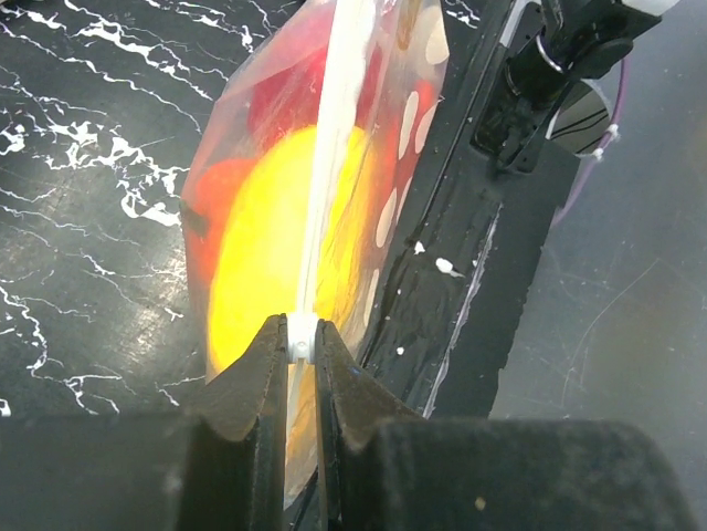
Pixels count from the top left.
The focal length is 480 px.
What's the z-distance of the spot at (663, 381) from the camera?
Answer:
Its depth is about 48.8 centimetres.
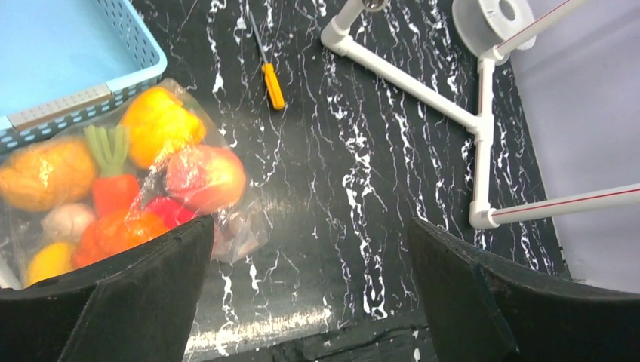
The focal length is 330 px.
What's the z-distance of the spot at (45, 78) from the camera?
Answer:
Its depth is about 35.0 centimetres.
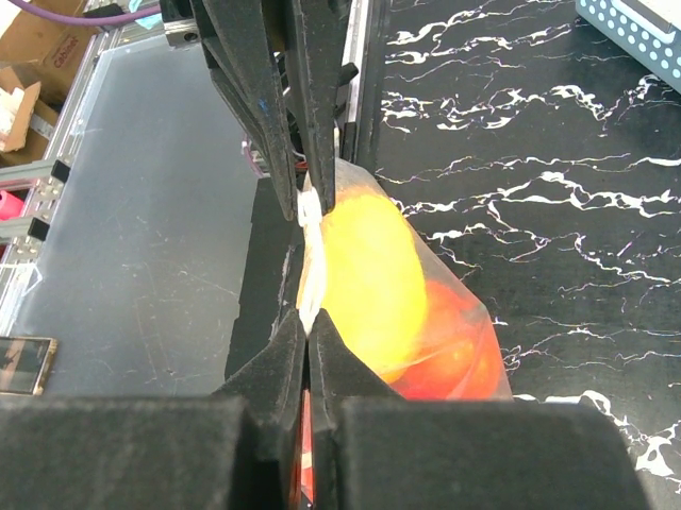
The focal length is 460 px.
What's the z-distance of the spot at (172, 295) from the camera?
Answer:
Its depth is about 57.0 centimetres.
